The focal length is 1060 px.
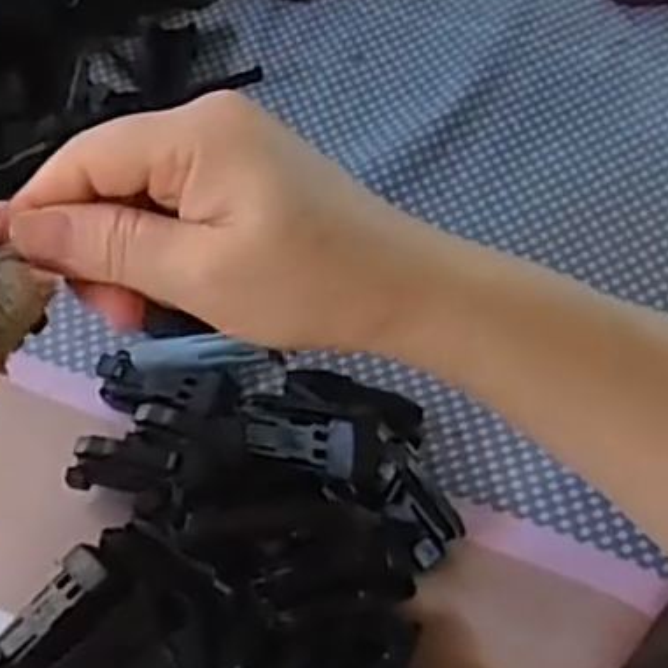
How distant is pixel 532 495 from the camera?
355mm

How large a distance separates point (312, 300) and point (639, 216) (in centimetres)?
20.0

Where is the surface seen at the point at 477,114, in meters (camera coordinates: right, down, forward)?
(0.061, -0.093, 0.441)

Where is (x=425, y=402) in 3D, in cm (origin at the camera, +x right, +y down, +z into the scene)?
(3.1, 2.3, 36.9)

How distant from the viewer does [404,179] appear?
1.384 ft

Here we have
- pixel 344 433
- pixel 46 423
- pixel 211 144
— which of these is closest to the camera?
pixel 211 144

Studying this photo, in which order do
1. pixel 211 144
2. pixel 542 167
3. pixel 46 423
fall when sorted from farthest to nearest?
1. pixel 542 167
2. pixel 46 423
3. pixel 211 144

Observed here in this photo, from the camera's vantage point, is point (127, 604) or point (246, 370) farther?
point (246, 370)

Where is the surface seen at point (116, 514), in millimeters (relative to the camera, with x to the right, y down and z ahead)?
(-72, 59, 355)

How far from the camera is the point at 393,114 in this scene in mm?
444

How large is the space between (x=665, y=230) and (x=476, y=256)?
158mm

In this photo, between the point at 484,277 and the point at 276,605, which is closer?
the point at 484,277

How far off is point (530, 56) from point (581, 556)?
0.736 ft

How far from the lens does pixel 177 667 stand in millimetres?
311

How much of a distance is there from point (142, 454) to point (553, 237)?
17.9 cm

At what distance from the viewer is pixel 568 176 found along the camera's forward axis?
42.6 centimetres

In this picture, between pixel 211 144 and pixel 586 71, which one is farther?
pixel 586 71

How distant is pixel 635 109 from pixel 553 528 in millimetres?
194

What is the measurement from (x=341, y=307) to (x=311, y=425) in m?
0.062

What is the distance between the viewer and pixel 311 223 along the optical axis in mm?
263

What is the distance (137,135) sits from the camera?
26.7 cm

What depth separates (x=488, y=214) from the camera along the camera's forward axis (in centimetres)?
41.6

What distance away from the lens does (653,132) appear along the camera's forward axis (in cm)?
44.0
